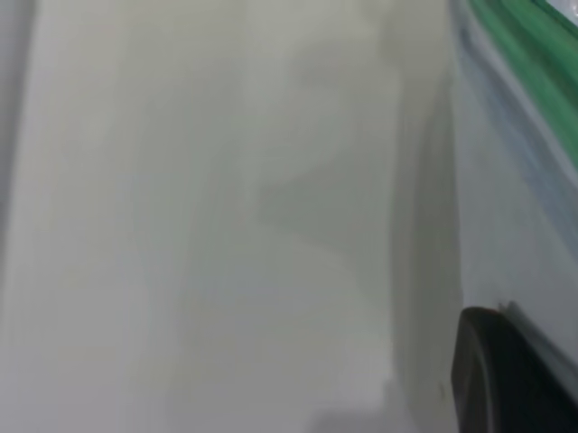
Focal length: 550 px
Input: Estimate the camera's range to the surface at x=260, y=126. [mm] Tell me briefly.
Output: About 353 mm.
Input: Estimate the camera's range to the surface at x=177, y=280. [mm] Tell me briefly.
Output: About 333 mm.
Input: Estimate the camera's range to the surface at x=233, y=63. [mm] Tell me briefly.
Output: About 364 mm.
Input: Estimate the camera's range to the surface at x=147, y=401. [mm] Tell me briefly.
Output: About 306 mm.
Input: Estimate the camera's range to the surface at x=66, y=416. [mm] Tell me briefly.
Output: About 311 mm.
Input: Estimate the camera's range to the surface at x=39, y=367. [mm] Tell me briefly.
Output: About 322 mm.
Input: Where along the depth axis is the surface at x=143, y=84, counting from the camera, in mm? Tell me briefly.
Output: 375 mm, roughly.
